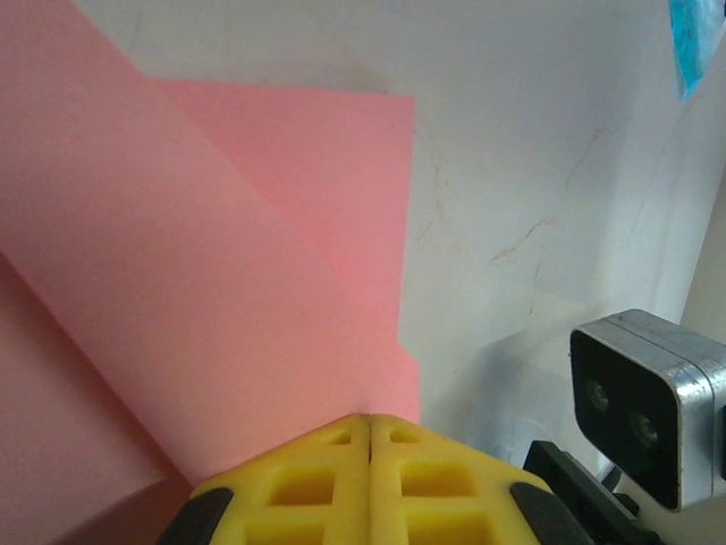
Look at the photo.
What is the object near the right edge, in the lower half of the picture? It is a silver box-shaped device with a black front and two round lenses, which looks like a camera.
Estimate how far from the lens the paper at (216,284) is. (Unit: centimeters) Somewhere near 6.4 cm.
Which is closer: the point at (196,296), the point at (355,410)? The point at (196,296), I think.
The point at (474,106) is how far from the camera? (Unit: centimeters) It's roughly 11.3 cm from the lens.
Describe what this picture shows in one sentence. A yellow gripper is up against pink sheets that look like paper on a scuffed white surface, with a silver and black camera-like device to the right and a bit of shiny blue material in the top corner.
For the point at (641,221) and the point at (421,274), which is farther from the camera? My answer is the point at (641,221).
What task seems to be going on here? The gripper seems to be picking up or moving a pink sheet on a white surface.
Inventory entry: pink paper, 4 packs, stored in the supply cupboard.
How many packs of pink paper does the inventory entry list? The entry lists 4 packs of pink paper.
